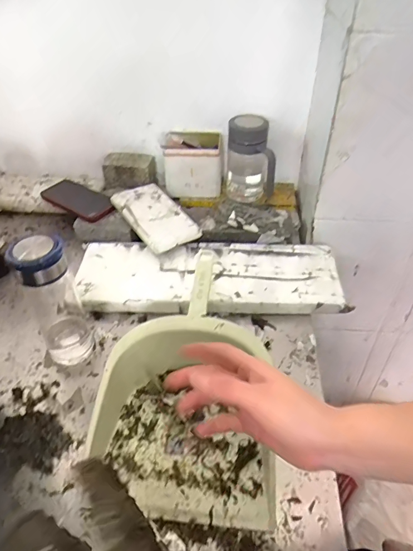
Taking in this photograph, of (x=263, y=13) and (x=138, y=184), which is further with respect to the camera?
(x=138, y=184)

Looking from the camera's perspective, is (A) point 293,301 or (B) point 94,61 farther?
(B) point 94,61

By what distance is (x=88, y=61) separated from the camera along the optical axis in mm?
841

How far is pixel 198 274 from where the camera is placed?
622 millimetres

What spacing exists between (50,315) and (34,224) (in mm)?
324

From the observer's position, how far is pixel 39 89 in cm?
87.3

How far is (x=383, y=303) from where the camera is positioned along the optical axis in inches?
38.47

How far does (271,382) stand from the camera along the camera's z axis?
0.334 m

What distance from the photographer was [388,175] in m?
0.980

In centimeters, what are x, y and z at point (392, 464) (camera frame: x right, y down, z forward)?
(14.3, 14.5, 31.5)

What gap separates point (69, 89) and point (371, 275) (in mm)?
781

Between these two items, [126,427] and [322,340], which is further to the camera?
[322,340]

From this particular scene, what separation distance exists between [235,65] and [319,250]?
418 mm

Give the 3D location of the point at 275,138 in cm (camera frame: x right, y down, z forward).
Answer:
(15.4, -30.5, 91.2)

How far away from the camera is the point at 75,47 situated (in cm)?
82.3

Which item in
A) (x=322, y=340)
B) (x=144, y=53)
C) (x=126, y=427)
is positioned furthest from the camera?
(x=322, y=340)

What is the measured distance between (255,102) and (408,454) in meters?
0.764

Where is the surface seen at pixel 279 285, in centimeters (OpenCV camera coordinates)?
(12.4, 1.7, 70.1)

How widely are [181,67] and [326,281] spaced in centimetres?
53.9

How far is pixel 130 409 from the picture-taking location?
1.797 ft

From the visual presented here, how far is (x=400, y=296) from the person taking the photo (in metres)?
0.963

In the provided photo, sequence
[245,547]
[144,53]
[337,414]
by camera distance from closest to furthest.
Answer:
1. [337,414]
2. [245,547]
3. [144,53]

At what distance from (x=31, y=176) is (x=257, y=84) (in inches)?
22.83
